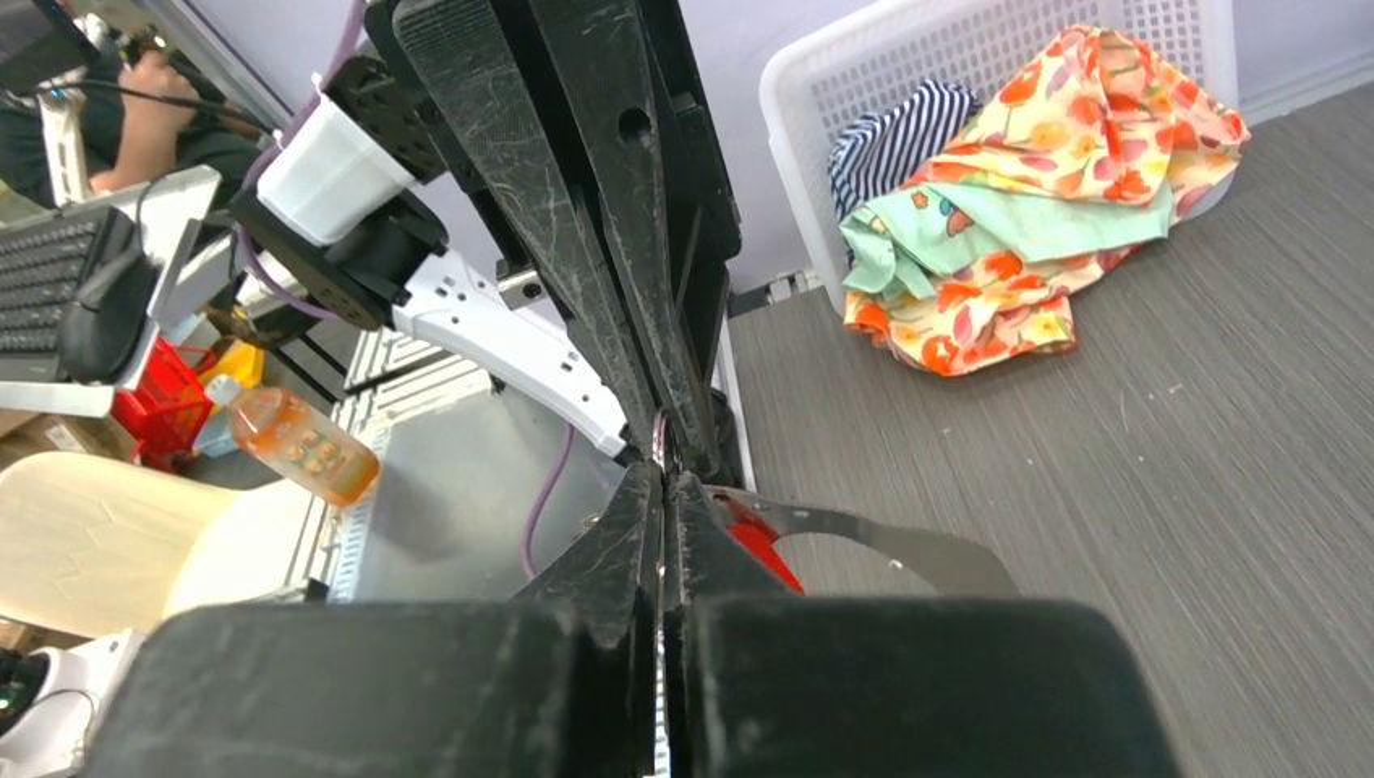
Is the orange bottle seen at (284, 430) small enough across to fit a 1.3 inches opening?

no

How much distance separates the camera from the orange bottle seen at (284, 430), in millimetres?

751 millimetres

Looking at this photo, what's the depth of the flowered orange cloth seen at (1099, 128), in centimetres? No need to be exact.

54 centimetres

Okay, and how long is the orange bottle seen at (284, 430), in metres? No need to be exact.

0.20 metres

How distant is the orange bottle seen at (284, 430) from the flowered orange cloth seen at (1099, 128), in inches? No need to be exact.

32 inches

